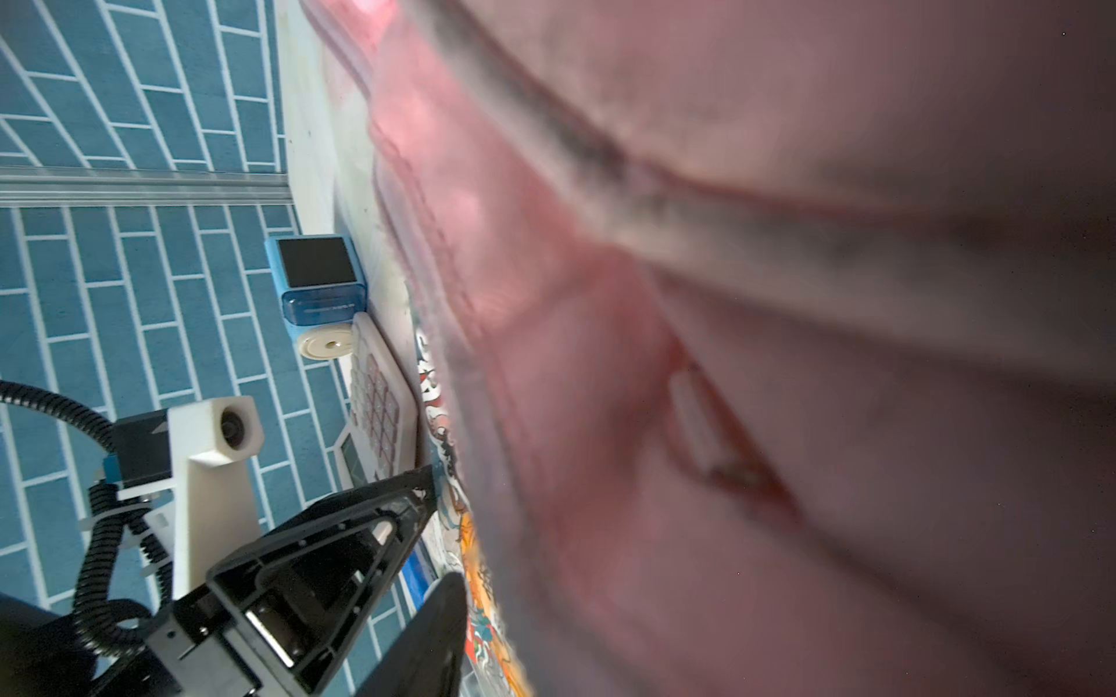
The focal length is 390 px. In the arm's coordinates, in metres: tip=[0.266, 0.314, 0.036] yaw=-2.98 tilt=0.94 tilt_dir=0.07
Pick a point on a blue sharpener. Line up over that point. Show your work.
Blue sharpener: at (316, 284)
Where the gripper would land: (637, 537)
Offset right in the image ≈ -0.291 m
Offset up in the image ≈ 0.021 m
Image right, in the arm's axes = (cos(yaw), sin(yaw)) = (cos(-2.98), sin(-2.98)) = (-0.987, -0.161)
Image up, in the arm's axes = (-sin(yaw), cos(yaw)) = (0.161, -0.987)
Move = offset right × image right + offset up × image up = -0.291 × (-0.987, -0.161) + 0.021 × (0.161, -0.987) = (0.291, 0.026) m
Goal = tip + move = (0.266, 0.314) + (0.291, 0.026) = (0.557, 0.340) m
Length of the move = √(0.291² + 0.026²) = 0.292 m
Already lined up (within 0.02 m)? 0.292 ≥ 0.02, so no
